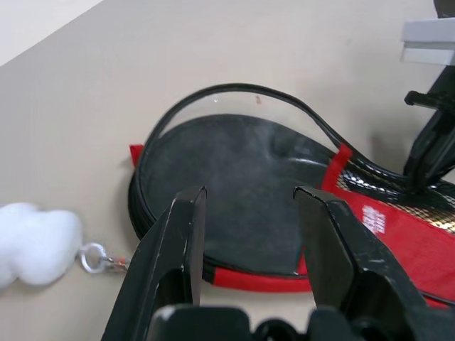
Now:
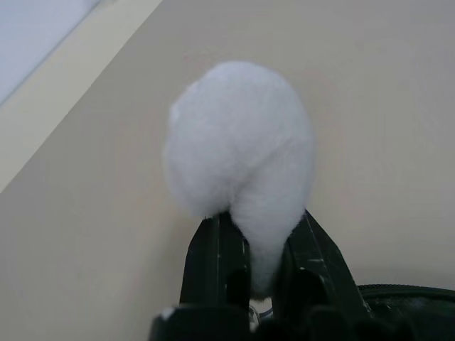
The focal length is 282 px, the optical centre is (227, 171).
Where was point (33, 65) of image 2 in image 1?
out of view
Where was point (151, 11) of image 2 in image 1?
out of view
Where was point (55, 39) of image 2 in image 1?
out of view
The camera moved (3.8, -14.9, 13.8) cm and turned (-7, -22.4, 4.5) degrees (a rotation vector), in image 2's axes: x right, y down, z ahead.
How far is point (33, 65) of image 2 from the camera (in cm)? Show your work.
Match in image 1: out of view, so can't triangulate
Depth by eye ≈ 46.7 cm
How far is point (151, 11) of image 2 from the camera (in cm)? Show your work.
Match in image 1: out of view, so can't triangulate
Depth by eye ≈ 37.5 cm
